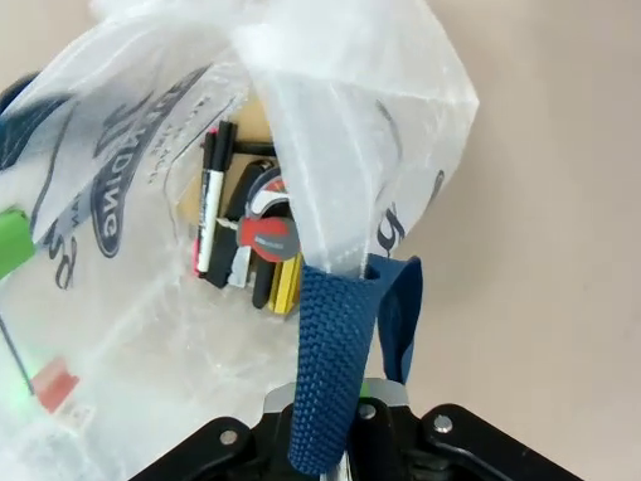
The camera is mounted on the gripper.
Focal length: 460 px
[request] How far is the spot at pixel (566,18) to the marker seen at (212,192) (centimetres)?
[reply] Just about 31.2 cm.
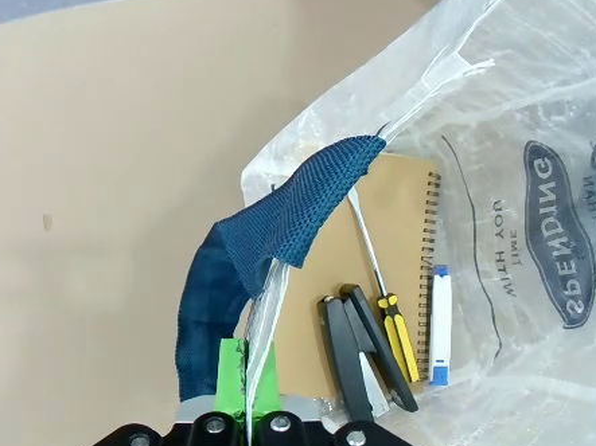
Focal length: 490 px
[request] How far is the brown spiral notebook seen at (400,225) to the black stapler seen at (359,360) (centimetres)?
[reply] Just about 11.1 cm.
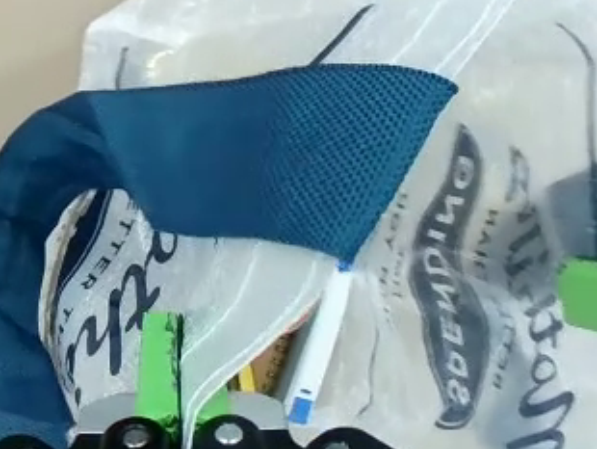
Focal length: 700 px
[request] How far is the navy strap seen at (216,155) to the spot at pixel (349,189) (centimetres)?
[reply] Just about 2.9 cm.
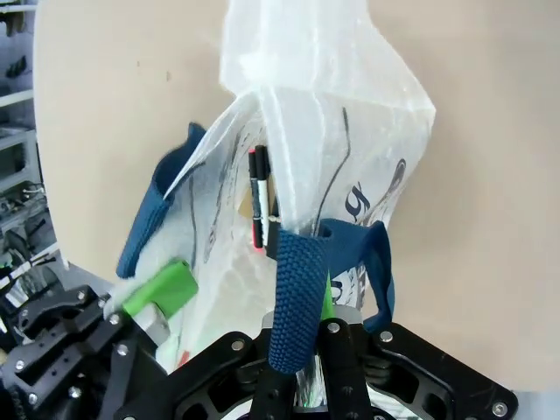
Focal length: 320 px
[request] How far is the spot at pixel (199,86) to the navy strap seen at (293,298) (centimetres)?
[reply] Just about 35.3 cm.
